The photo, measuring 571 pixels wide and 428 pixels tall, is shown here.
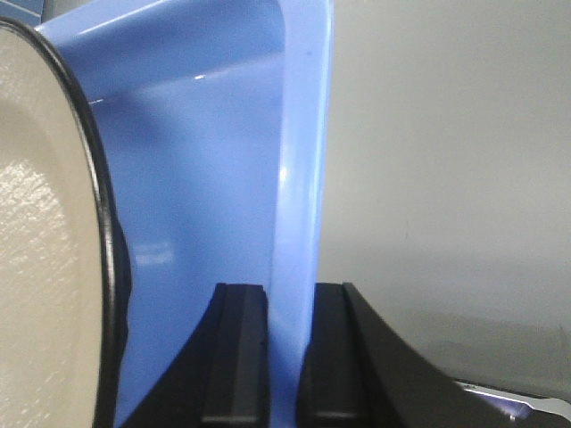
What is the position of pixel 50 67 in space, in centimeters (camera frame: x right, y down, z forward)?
(-8.4, -4.7, 15.8)

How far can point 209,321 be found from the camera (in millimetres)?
96

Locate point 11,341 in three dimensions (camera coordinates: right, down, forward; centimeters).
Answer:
(-12.0, 6.2, 19.4)

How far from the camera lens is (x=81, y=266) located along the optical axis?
0.157 m

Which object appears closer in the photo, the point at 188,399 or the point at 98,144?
the point at 188,399

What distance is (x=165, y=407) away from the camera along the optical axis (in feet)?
0.223

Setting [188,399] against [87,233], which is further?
[87,233]

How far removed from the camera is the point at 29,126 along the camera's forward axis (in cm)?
19.7

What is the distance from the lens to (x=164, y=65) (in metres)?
0.231

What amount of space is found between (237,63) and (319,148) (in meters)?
0.126

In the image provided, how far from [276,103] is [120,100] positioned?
0.108m

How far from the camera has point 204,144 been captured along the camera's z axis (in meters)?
0.230

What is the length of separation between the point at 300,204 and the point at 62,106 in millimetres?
109

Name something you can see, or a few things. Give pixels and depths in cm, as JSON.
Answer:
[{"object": "disk", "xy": [39, 231], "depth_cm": 19.9}, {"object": "lip", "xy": [302, 161], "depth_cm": 11.3}]

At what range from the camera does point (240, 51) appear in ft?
0.702

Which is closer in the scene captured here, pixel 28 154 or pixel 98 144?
pixel 98 144

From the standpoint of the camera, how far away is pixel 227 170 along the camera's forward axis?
0.216 m

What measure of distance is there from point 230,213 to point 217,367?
0.125 m
